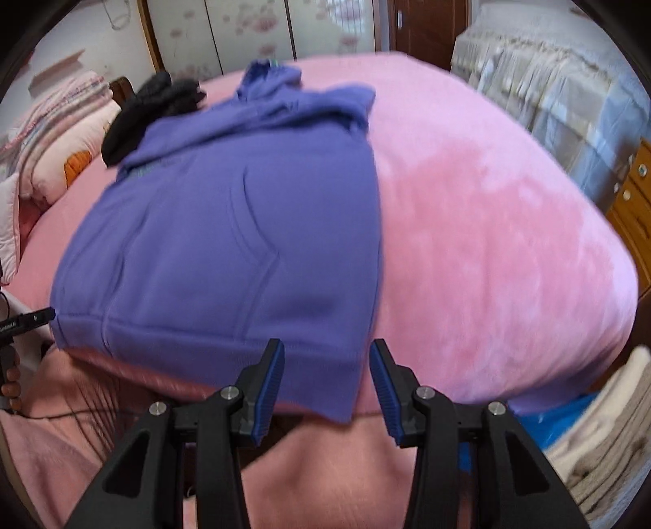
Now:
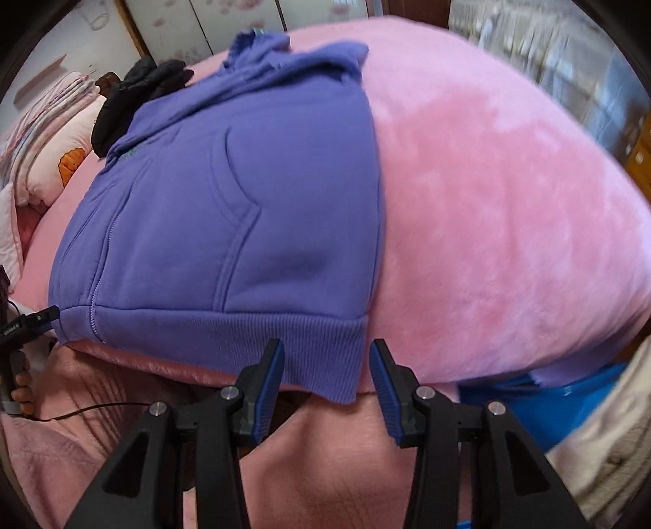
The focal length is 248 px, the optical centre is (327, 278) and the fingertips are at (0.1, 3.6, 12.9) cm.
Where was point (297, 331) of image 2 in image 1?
[308, 362]
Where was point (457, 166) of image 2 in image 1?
[446, 226]
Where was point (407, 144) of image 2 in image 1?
[406, 203]
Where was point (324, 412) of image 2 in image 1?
[323, 430]
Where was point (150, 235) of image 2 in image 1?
[170, 262]
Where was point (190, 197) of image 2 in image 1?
[211, 233]
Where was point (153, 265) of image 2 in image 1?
[174, 291]
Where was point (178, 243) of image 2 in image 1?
[199, 275]
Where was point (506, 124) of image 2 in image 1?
[494, 182]
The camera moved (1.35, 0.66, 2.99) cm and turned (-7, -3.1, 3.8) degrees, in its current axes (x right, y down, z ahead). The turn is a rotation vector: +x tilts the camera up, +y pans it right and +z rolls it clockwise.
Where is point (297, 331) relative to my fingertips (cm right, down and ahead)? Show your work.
In image 1: (308, 362)
Lens distortion: small
Corrected for the turn = (308, 362) rotated by (7, 3.1, -3.8) degrees = (326, 330)
Disparity in x = 326 - 297 = 29 px
Pixels from centre = 326 - 327 = -1 px
Depth = (focal length * move right - pixels from centre * move ahead) / disparity = (248 * 1.35 - (-1) * 2.99) / 29 = (334.8 - (-2.99)) / 29 = 337.79 / 29 = 11.6 cm
Right of the camera = (x - centre x) * depth / focal length = (297 - 327) * 11.6 / 248 = -1.4 cm
Down from the camera = (y - centre y) * depth / focal length = (331 - 278) * 11.6 / 248 = 2.5 cm
Offset = (right, down, depth) - fingertips = (-1.4, 2.5, 11.6) - (0.1, 3.6, 12.9) = (-1.5, -1.1, -1.3) cm
Between the fingers? maybe
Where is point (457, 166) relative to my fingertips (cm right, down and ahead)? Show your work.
In image 1: (446, 226)
Lens distortion: too large to triangulate
Depth ~ 14.6 cm
Right of the camera ~ 9.3 cm
Down from the camera ~ -8.0 cm
Offset = (right, down, depth) - fingertips = (9.3, -8.0, 14.6) - (0.1, 3.6, 12.9) = (9.2, -11.6, 1.7) cm
Between the fingers? no
